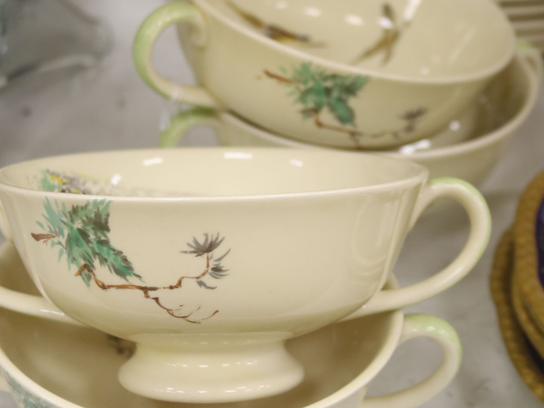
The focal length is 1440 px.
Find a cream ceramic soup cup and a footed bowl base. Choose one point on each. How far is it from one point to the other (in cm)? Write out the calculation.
Cream ceramic soup cup: at (211, 254), depth ~ 36.8 cm
Footed bowl base: at (209, 369), depth ~ 40.1 cm
Offset in the image plane ~ 3.4 cm
Depth offset = 40.1 - 36.8 = 3.3 cm
Straight-line distance = sqrt(offset in the image plane**2 + depth offset**2) = sqrt(3.4**2 + 3.3**2) = 4.7 cm
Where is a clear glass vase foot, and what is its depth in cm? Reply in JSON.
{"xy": [39, 32], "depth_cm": 63.8}
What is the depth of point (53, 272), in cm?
38.6
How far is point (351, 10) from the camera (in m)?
0.592
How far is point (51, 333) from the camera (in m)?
0.444
